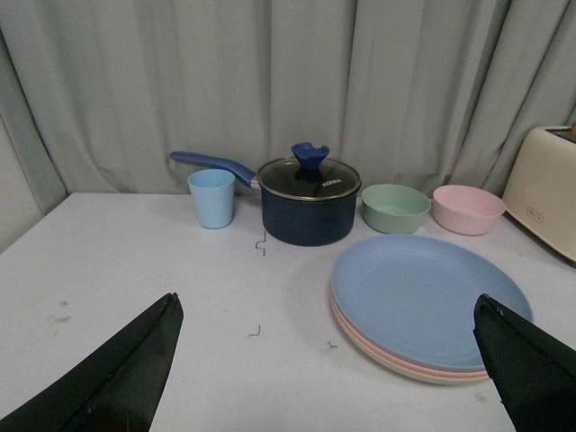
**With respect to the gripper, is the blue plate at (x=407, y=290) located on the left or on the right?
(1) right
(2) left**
1

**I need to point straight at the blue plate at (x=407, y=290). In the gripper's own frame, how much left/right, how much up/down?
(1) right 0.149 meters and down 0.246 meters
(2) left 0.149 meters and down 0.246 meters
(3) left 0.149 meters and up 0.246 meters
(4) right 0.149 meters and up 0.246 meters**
1

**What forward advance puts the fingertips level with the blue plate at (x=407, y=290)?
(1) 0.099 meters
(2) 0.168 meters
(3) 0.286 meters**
3

